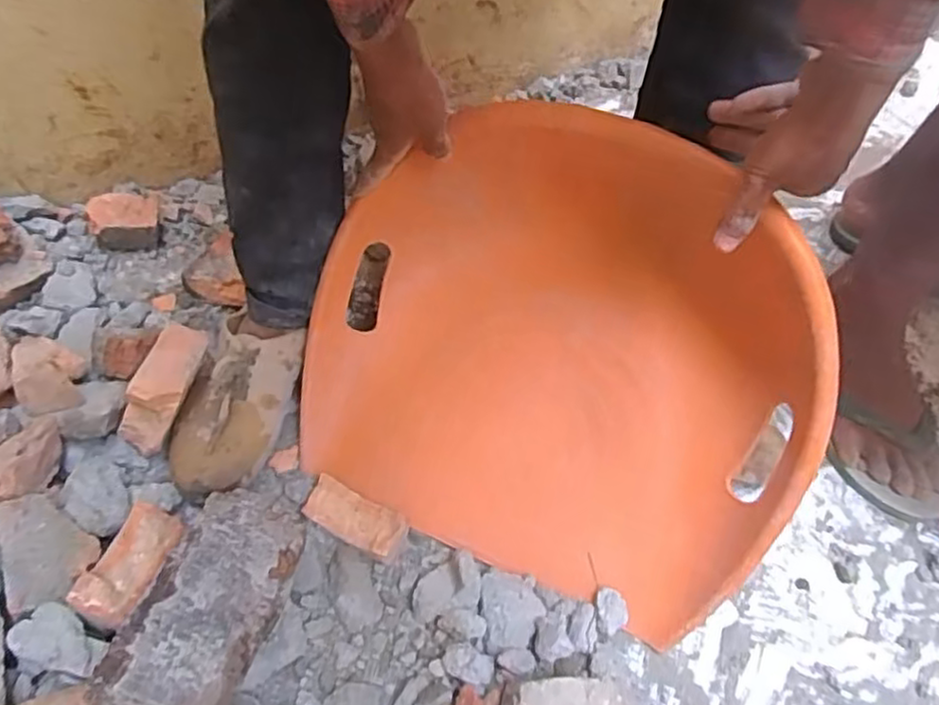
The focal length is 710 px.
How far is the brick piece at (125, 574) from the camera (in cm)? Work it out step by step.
Opposite edges: (166, 511), (85, 621)
Actual size ≈ 10.0 cm
Apparent size = √((166 − 85)² + (621 − 511)²) = 137 px
Distance = focal length × actual size ÷ apparent size = 710 × 10.0 ÷ 137 = 51.8 cm
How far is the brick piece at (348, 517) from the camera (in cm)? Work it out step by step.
Opposite edges: (309, 494), (401, 544)
Actual size ≈ 9.2 cm
Apparent size = √((401 − 309)² + (544 − 494)²) = 105 px
Distance = focal length × actual size ÷ apparent size = 710 × 9.2 ÷ 105 = 62.2 cm
